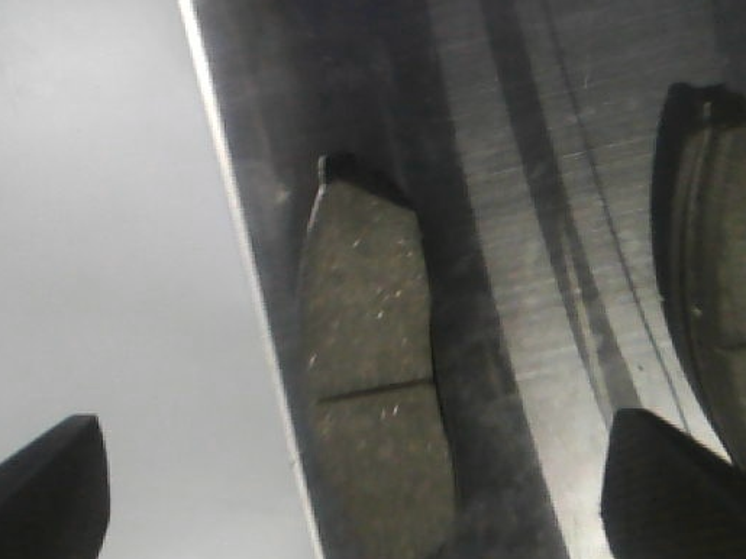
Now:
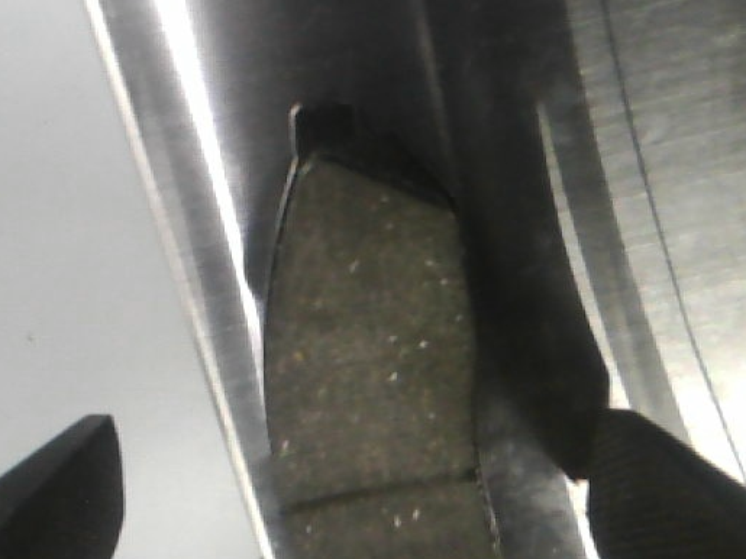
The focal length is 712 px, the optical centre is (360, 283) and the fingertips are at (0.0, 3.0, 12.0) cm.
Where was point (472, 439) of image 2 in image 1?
[431, 358]
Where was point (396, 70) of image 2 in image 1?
[382, 134]
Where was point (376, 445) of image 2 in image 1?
[369, 361]
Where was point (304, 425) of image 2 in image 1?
[325, 346]
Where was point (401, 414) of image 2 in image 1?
[385, 340]
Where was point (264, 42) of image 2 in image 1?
[304, 120]
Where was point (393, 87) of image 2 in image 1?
[381, 144]
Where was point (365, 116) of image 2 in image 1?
[364, 160]
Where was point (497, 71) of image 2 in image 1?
[444, 134]
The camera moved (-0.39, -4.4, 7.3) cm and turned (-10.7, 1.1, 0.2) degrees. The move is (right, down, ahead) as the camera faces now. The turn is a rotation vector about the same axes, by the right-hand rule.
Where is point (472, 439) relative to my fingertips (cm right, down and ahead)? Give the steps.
Same point in image 1: (431, 358)
Lens distortion: small
Corrected for the turn = (431, 358) rotated by (10.7, -1.1, -0.2) degrees = (417, 224)
Parallax in y = 224 - 439 = -215 px
Pixels from centre = 224 - 283 = -59 px
Depth = (focal length * move down - pixels from centre * move ahead) / parallax = (712 * (-4.4) - (-59) * 7.3) / (-215) = (-3132.8 - (-430.7)) / (-215) = -2702.1 / (-215) = 12.6 cm
Right of the camera = (x - centre x) * depth / focal length = (472 - 360) * 12.6 / 712 = 2.0 cm
Down from the camera = (y - centre y) * depth / focal length = (439 - 283) * 12.6 / 712 = 2.8 cm
Offset = (right, down, depth) - fingertips = (2.0, 2.8, 12.6) - (0.0, 3.0, 12.0) = (2.0, -0.2, 0.6) cm
Between the fingers? maybe
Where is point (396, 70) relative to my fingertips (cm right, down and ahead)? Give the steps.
Same point in image 1: (382, 134)
Lens distortion: small
Corrected for the turn = (382, 134) rotated by (10.7, -1.1, -0.2) degrees = (368, -12)
Parallax in y = -12 - 70 = -82 px
Pixels from centre = -12 - 283 = -295 px
Depth = (focal length * move down - pixels from centre * move ahead) / parallax = (712 * (-4.4) - (-295) * 7.3) / (-82) = (-3132.8 - (-2153.5)) / (-82) = -979.3 / (-82) = 11.9 cm
Right of the camera = (x - centre x) * depth / focal length = (396 - 360) * 11.9 / 712 = 0.6 cm
Down from the camera = (y - centre y) * depth / focal length = (70 - 283) * 11.9 / 712 = -3.6 cm
Offset = (right, down, depth) - fingertips = (0.6, -3.6, 11.9) - (0.0, 3.0, 12.0) = (0.6, -6.6, -0.1) cm
Between the fingers? no
